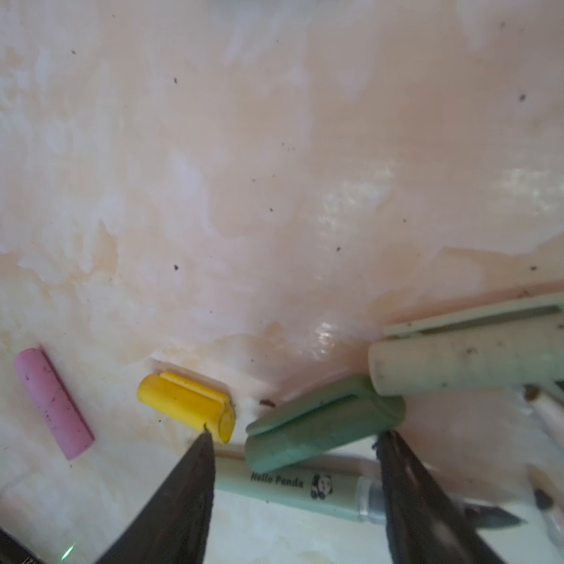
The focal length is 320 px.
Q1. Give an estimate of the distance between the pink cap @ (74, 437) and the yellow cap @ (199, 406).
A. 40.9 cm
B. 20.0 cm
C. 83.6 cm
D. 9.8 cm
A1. D

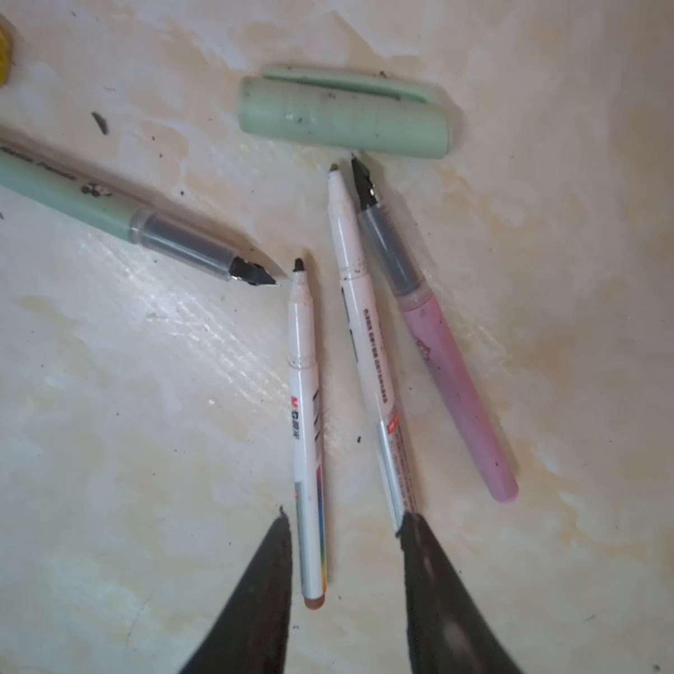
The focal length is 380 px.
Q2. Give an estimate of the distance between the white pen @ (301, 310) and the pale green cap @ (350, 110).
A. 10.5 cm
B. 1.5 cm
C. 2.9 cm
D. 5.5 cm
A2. D

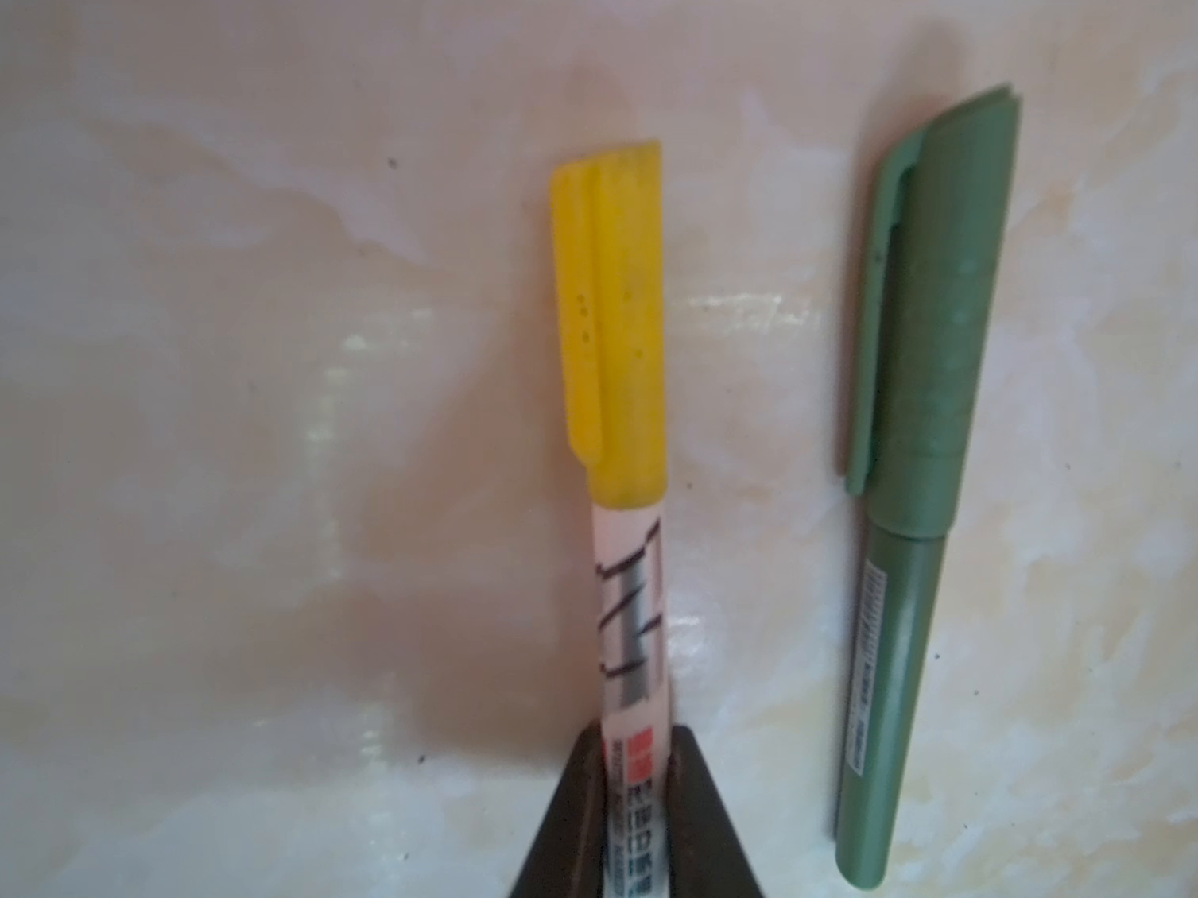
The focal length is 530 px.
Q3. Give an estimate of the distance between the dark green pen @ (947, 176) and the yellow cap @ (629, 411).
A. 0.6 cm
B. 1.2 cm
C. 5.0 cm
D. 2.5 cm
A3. C

